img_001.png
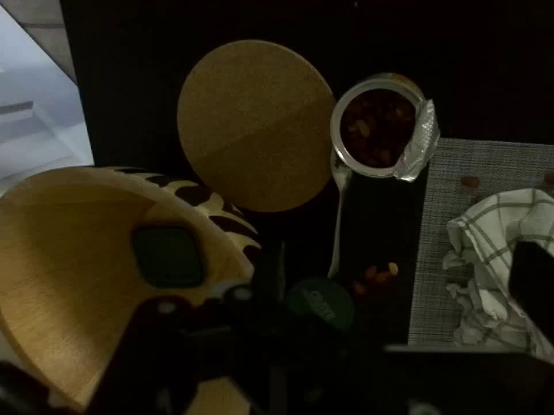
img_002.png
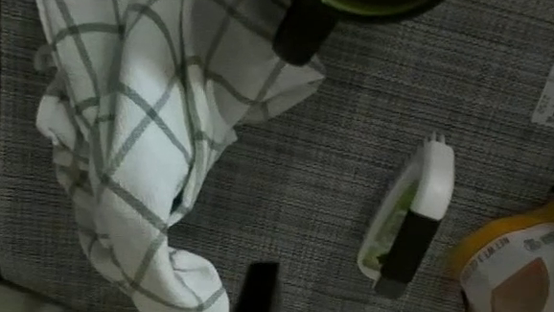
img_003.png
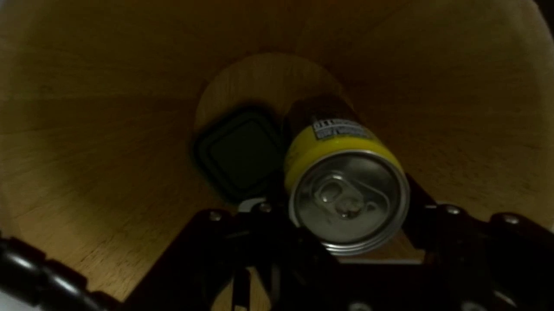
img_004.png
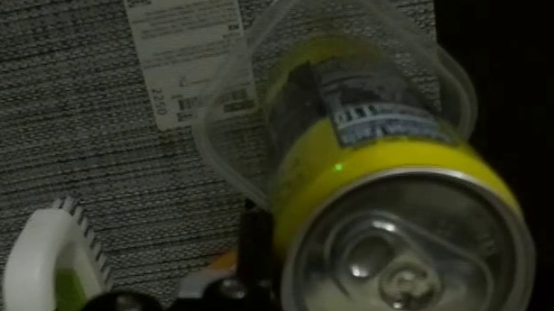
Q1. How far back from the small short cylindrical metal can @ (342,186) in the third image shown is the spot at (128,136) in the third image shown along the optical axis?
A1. 0.096 m

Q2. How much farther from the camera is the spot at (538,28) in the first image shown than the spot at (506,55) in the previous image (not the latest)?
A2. 0.198 m

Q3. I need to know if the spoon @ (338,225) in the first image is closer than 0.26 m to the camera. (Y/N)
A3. N

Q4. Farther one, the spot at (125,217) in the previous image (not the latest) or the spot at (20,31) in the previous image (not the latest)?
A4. The spot at (125,217) in the previous image (not the latest)

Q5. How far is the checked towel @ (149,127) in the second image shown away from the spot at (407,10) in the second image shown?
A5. 0.129 m

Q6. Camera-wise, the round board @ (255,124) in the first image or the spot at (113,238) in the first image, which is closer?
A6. The round board @ (255,124) in the first image

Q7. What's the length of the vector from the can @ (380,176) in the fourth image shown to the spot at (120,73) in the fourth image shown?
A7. 0.173 m

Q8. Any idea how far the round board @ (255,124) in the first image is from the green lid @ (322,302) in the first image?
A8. 0.227 m

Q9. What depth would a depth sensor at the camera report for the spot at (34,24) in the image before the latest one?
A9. 0.139 m

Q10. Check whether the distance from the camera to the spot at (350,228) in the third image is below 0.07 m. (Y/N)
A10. N

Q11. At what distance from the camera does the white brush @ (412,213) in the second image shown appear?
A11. 0.396 m

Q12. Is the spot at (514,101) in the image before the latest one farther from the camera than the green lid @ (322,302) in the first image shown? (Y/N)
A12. N

